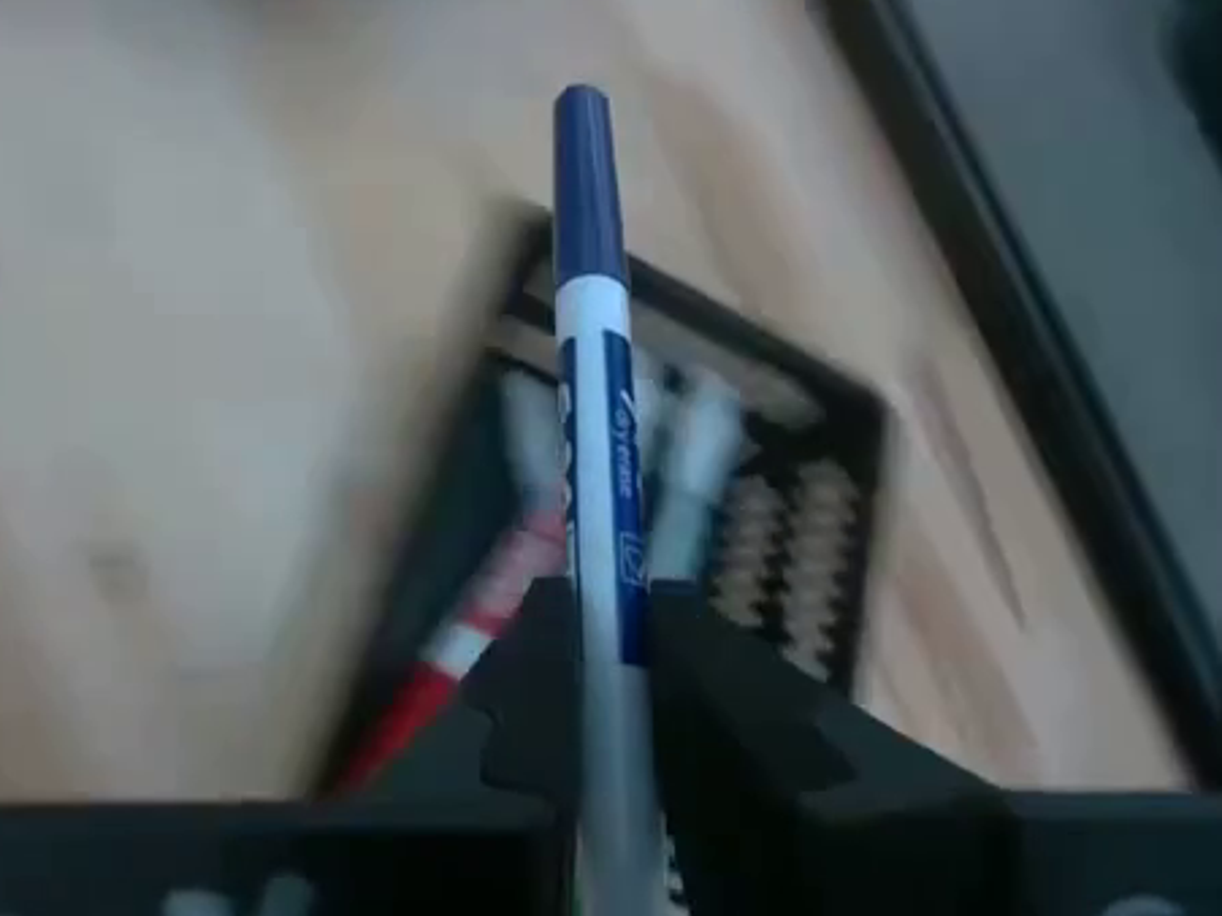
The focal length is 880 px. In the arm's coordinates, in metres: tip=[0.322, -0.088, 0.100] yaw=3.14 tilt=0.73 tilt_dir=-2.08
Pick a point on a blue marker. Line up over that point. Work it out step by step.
Blue marker: pixel (621, 873)
Spot straight below the gripper: (398, 645)
Error right in the image: about -0.009 m (as if seen from straight overhead; perspective puts the point's pixel right of the landing spot)
Error up in the image: about -0.027 m
Image right, in the arm's axes = (cos(yaw), sin(yaw)) = (cos(3.14), sin(3.14)) = (-1.000, 0.002)
Image up, in the arm's axes = (-sin(yaw), cos(yaw)) = (-0.002, -1.000)
Move = error right * image right + error up * image up = -0.009 * (-1.000, 0.002) + (-0.027) * (-0.002, -1.000) = (0.009, 0.027) m
Target = tip + move = (0.322, -0.088) + (0.009, 0.027) = (0.331, -0.061) m
Length of the move = sqrt(0.009^2 + 0.027^2) = 0.028 m
Lined up to begin with (within 0.02 m)? 0.028 >= 0.02, so no
